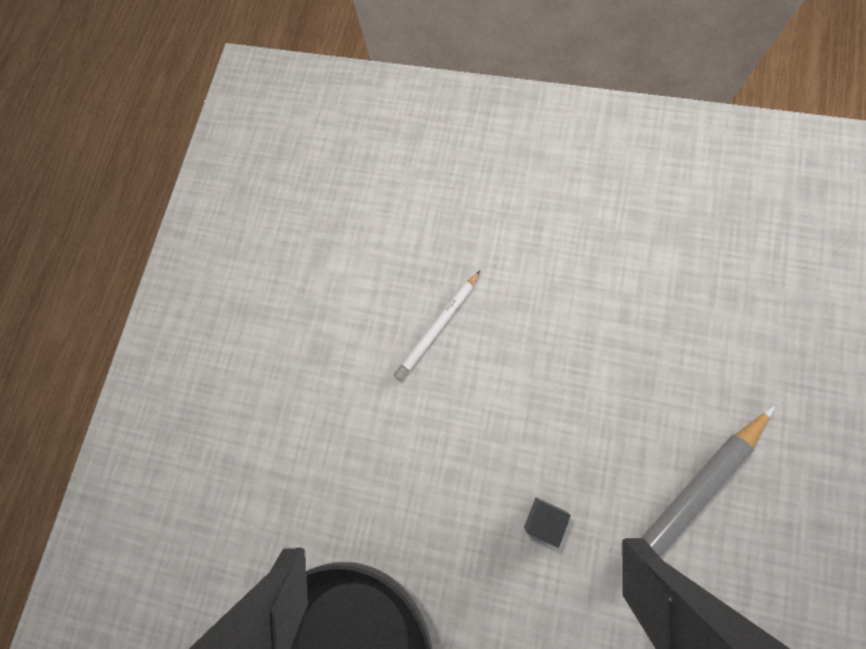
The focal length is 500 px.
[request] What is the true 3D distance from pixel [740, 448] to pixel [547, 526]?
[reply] ~13.8cm.
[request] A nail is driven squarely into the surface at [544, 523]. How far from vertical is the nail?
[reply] ~0°.
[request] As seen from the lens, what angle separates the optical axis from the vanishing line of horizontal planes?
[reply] ~76°.
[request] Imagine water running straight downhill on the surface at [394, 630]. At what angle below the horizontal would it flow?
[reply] ~0°.
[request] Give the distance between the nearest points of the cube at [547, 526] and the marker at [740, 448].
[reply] ~4.2cm.
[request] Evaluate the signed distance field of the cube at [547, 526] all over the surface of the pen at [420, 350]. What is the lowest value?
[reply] ~12.5cm.
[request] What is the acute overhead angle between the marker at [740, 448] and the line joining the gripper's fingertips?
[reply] ~44°.
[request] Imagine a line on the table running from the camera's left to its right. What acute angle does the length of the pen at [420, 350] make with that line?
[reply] ~53°.
